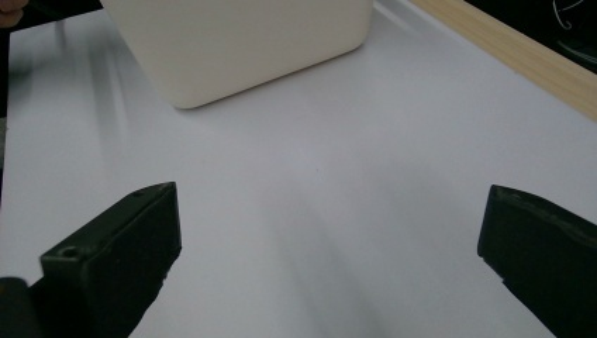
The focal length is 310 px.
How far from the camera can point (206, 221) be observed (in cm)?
24.5

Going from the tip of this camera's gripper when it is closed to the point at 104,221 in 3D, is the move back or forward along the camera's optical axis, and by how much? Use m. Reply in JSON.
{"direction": "back", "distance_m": 0.045}

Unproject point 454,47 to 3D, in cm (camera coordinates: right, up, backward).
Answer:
(18.1, 14.1, -35.3)

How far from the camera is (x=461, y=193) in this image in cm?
24.5

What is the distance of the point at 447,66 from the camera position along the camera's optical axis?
0.334 metres

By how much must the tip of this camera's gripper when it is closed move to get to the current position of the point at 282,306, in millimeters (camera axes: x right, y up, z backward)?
(-19, -86, -92)

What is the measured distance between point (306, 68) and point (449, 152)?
0.585 ft

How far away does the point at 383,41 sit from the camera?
0.368m

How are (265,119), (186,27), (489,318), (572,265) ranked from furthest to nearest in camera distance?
(265,119) → (186,27) → (489,318) → (572,265)

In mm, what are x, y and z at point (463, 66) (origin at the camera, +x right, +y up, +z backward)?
(181, 111, -333)

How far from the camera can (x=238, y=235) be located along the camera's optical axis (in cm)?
23.7

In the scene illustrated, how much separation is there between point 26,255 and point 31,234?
0.060 ft

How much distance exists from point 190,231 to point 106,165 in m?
0.118

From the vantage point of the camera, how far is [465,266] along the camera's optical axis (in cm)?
21.1

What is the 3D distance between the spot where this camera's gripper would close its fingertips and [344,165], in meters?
0.160

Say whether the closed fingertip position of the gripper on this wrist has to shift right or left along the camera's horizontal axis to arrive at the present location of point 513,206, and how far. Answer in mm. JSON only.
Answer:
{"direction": "right", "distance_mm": 44}

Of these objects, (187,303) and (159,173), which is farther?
(159,173)

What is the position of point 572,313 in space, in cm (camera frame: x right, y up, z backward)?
(5.8, -3.1, -6.5)

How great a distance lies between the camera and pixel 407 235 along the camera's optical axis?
0.227m

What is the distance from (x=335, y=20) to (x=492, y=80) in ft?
0.574

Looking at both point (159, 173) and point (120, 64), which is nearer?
point (159, 173)

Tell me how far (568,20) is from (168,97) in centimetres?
159.0

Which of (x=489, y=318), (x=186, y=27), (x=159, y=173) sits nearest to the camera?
(x=489, y=318)

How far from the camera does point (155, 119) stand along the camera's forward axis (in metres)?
0.318

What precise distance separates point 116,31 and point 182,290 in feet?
1.261

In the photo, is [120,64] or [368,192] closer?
[368,192]

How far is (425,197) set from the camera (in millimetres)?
245
